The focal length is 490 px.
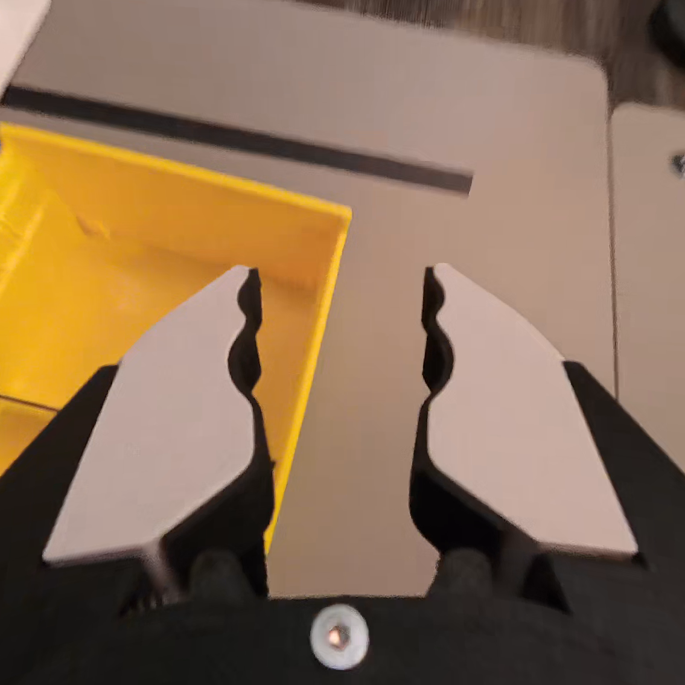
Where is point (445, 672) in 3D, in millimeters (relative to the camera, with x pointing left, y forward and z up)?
(-10, 51, -32)

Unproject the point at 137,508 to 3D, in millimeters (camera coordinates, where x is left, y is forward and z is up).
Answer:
(28, 70, -22)

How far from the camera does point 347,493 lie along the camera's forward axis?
0.334 m

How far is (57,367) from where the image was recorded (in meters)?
0.338

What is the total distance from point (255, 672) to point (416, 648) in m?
0.016

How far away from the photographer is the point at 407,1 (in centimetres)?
138.9

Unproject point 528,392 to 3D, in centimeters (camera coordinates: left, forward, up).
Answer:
(-3.3, 8.7, -0.8)

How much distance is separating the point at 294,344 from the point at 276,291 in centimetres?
4.4

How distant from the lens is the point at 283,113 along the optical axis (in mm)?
410

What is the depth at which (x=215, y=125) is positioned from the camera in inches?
15.82

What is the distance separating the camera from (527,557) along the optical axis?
0.214 feet

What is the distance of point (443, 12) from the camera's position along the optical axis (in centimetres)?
138.4

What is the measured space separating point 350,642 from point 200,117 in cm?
43.4

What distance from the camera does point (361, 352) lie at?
0.360 metres

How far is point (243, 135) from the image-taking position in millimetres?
401
